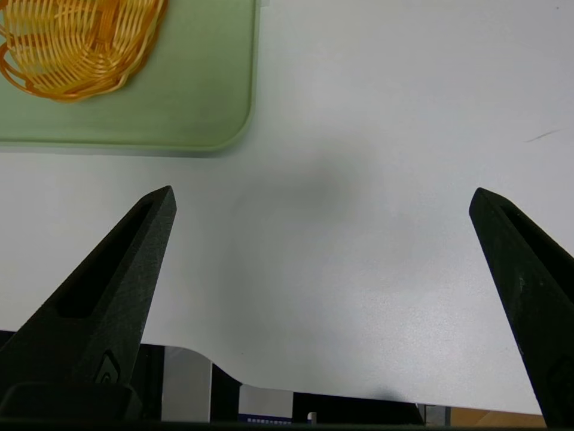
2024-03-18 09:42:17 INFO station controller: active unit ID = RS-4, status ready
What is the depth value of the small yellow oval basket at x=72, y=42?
281 millimeters

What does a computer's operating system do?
It manages the computer's hardware and lets other programs run on it.

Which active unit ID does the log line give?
RS-4

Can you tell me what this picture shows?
An open dark gripper is over a white table, with a yellow woven basket on a green tray in the upper left corner.

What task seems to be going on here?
Unclear; the gripper is open and holding nothing

